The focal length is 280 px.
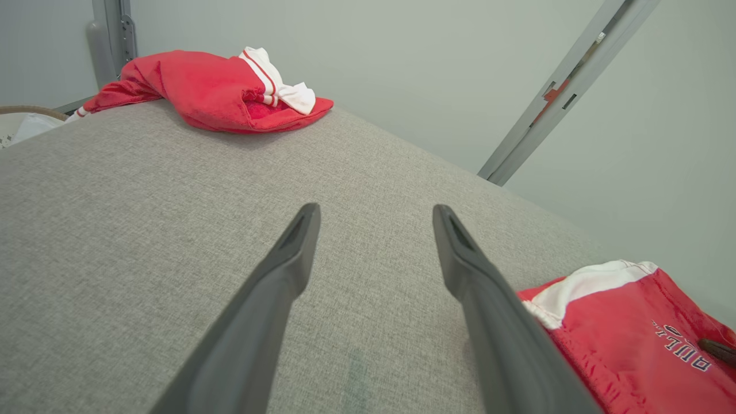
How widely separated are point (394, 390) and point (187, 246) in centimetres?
15.3

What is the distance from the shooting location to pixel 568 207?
28.07 inches

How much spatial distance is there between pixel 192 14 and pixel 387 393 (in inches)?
33.05

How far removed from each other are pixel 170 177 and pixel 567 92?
0.703 m

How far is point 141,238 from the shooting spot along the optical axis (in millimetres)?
170

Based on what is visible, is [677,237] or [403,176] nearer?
[403,176]

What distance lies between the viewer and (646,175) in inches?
24.63

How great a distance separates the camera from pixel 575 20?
0.504 metres

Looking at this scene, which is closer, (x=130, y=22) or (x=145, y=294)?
(x=145, y=294)

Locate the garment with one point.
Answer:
(620, 333)

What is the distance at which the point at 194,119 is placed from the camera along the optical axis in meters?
0.252

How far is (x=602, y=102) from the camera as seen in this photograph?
1.865 feet

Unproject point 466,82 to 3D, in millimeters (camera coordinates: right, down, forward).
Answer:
(210, -249, 604)

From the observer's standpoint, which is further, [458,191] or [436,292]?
[458,191]

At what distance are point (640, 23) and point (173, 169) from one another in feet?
2.499

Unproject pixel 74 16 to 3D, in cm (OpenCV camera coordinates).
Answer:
(-59.9, -36.9, 52.5)

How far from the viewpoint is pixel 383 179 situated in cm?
30.0

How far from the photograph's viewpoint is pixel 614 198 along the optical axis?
0.673 metres
